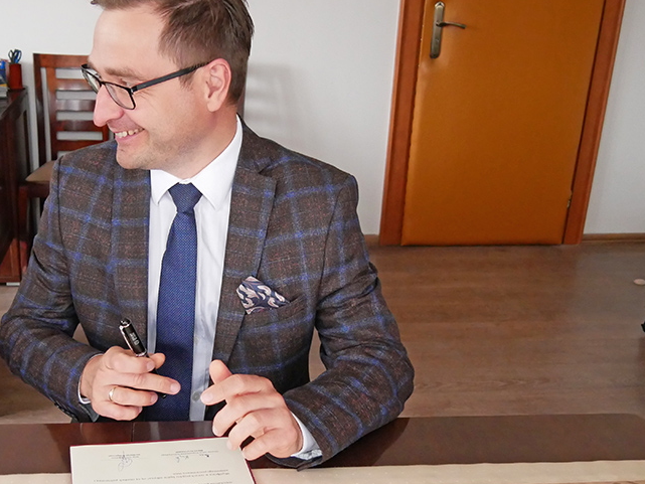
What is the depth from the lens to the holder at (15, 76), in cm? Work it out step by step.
Edges: (13, 62), (15, 90)
Real size parallel to the image plane ≈ 12.3 cm
Size in the image = √((15 − 13)² + (90 − 62)²) = 28 px
Focal length ≈ 680 px
Depth = focal length × real size ÷ size in the image = 680 × 12.3 ÷ 28 = 298.7 cm
